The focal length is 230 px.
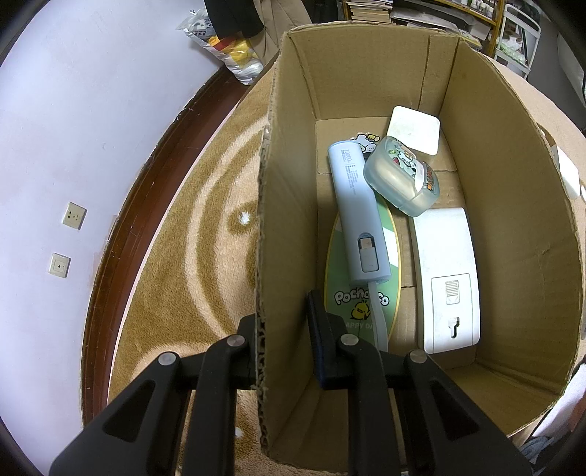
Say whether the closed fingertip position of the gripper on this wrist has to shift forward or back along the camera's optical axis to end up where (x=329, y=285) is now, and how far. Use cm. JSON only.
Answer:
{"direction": "forward", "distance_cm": 2.4}

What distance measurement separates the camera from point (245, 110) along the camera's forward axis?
25.4 cm

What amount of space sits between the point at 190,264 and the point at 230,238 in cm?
5.0

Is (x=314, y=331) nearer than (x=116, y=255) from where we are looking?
Yes

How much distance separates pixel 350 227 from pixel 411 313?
2.99 inches

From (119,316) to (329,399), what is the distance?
3.482ft

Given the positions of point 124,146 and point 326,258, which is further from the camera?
point 124,146

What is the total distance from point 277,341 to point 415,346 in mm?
117

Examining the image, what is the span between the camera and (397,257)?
146 millimetres

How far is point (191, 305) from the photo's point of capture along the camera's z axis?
0.193 m

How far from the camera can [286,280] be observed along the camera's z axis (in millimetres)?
92

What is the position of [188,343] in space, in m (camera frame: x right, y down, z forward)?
(-0.097, 0.099, 0.184)

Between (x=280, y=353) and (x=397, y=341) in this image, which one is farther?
(x=397, y=341)

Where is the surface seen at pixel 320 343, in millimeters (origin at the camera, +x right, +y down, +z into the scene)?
(11, 39, 78)

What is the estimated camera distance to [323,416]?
124 mm

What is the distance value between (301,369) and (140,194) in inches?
38.86

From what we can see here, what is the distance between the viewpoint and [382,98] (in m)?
0.164

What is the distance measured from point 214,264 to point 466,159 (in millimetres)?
242

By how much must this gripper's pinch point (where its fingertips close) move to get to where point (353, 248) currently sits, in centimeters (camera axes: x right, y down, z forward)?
(4.3, -2.8, 1.6)

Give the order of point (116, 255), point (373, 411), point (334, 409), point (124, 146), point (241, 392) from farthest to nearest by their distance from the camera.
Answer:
point (116, 255) > point (124, 146) > point (241, 392) > point (334, 409) > point (373, 411)

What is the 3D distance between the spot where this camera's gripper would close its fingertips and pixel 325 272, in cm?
4.2

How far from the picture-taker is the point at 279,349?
0.078 m

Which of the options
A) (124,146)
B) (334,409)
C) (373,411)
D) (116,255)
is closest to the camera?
(373,411)

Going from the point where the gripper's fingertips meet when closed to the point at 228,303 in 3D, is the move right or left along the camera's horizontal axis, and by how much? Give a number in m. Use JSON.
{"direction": "left", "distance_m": 0.053}

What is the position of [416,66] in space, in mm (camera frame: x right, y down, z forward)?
(102, -139, 120)

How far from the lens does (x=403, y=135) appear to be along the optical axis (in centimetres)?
15.5

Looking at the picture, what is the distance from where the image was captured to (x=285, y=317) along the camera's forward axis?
0.087 meters
